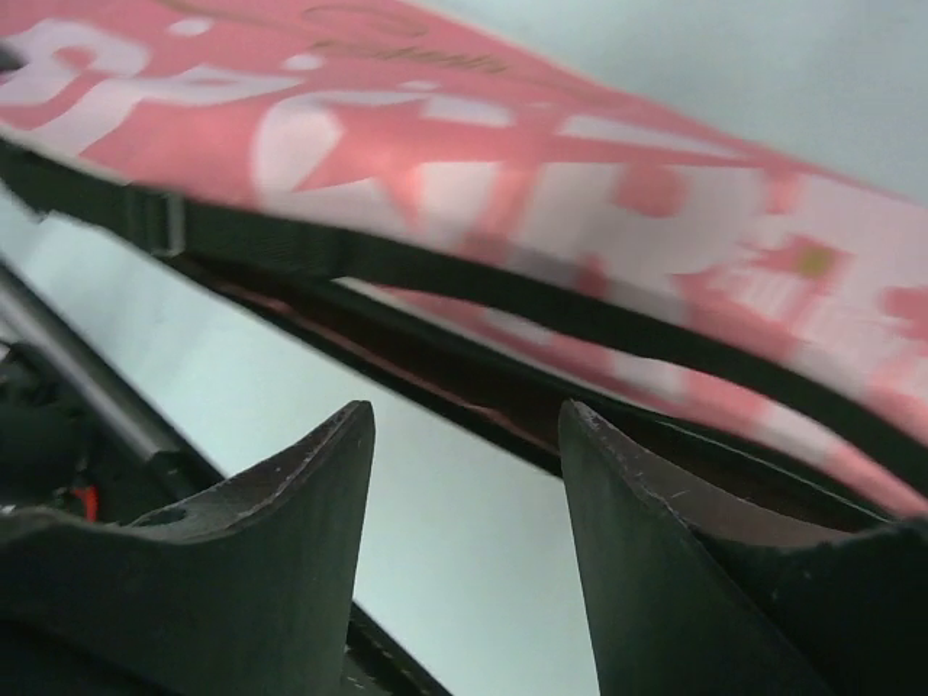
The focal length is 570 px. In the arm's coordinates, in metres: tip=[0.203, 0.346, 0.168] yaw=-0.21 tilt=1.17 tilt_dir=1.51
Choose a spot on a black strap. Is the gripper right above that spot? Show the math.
Black strap: at (168, 225)
Going straight down, the gripper lands at: (563, 446)
Offset right in the picture ≈ -0.124 m
Offset up in the picture ≈ 0.078 m
Picture right, in the arm's axes = (cos(yaw), sin(yaw)) = (cos(-0.21), sin(-0.21)) = (0.978, -0.208)
Picture up, in the arm's axes = (-sin(yaw), cos(yaw)) = (0.208, 0.978)
Move = offset right × picture right + offset up × picture up = -0.124 × (0.978, -0.208) + 0.078 × (0.208, 0.978) = (-0.105, 0.102) m
Goal = tip + move = (0.203, 0.346) + (-0.105, 0.102) = (0.098, 0.448) m
Distance to move = √((-0.105)² + 0.102²) = 0.146 m
Lined up (within 0.02 m)? 0.146 ≥ 0.02, so no
